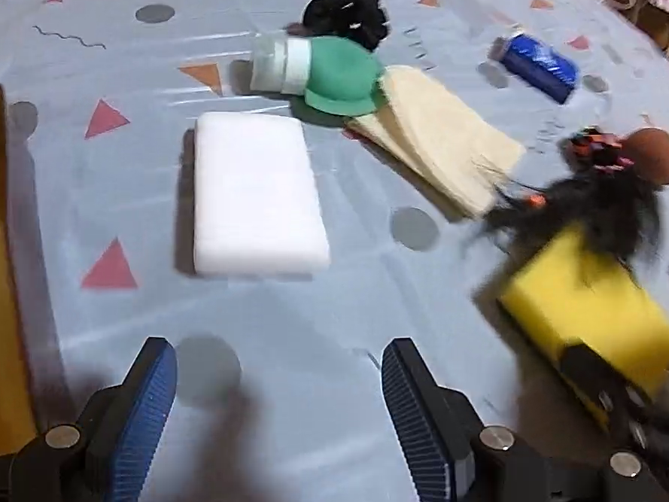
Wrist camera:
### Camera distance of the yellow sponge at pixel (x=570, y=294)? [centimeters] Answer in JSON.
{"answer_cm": 20.0}

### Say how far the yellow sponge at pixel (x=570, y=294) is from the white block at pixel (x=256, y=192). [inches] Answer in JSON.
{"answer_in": 6.6}

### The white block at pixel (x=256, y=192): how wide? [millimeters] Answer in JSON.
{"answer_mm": 57}

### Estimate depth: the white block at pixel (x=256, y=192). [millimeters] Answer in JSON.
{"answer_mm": 211}

